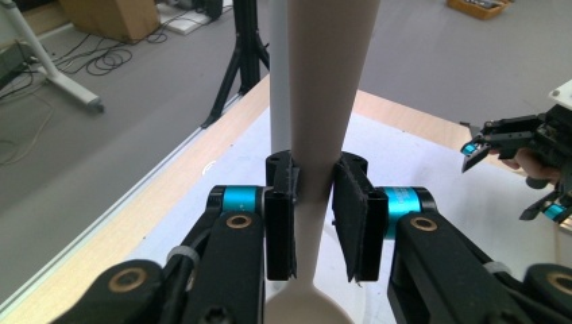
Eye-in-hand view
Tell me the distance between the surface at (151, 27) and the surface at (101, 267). 205cm.
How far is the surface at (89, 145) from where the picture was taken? 133cm.
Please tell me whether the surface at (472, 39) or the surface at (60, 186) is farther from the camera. The surface at (472, 39).
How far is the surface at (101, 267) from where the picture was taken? 37cm.
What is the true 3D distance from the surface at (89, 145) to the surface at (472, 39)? 254cm.
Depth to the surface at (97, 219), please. 110cm.
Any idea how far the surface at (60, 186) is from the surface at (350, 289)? 130cm.
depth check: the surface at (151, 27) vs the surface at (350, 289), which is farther The surface at (151, 27).
